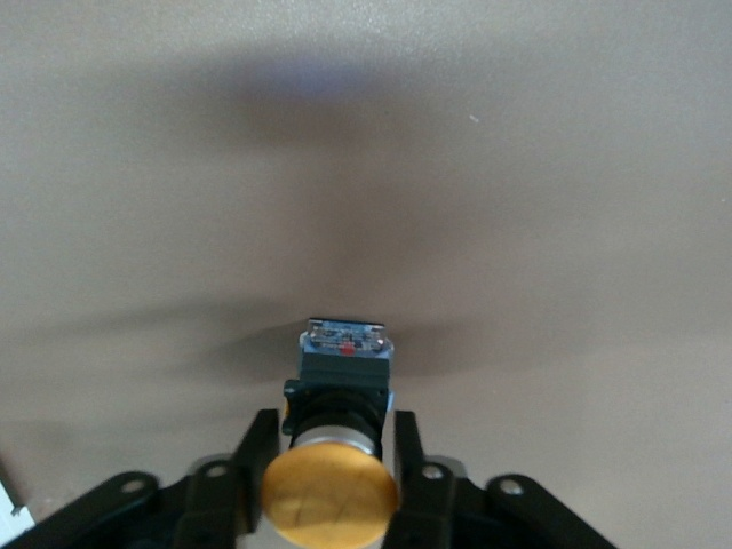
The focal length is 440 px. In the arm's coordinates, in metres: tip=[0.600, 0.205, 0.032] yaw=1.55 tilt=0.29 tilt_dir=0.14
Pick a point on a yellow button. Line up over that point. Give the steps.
Yellow button: pixel (332, 452)
Going straight down, the gripper lands at: (339, 379)
Offset right in the picture ≈ -0.001 m
Offset up in the picture ≈ 0.029 m, after correcting for the viewing angle (in raw pixels, the point is below the landing spot)
Picture right, in the arm's axes = (cos(yaw), sin(yaw)) = (cos(1.55), sin(1.55)) = (0.021, 1.000)
Picture up, in the arm's axes = (-sin(yaw), cos(yaw)) = (-1.000, 0.021)
Move = offset right × picture right + offset up × picture up = -0.001 × (0.021, 1.000) + 0.029 × (-1.000, 0.021) = (-0.029, 0.000) m
Target = tip + move = (0.600, 0.205) + (-0.029, 0.000) = (0.571, 0.205) m
Length of the move = √((-0.029)² + 0.000²) = 0.029 m
Lined up already (within 0.02 m)? 0.029 ≥ 0.02, so no
